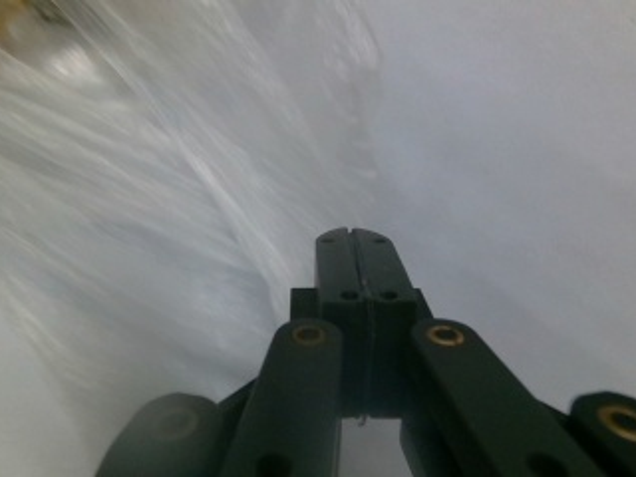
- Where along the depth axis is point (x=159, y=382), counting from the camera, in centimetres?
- approx. 10.3 centimetres
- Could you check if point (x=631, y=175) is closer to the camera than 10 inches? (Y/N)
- Y
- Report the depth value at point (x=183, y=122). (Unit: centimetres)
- approx. 14.6 centimetres
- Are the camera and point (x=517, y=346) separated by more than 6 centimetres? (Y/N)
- Y
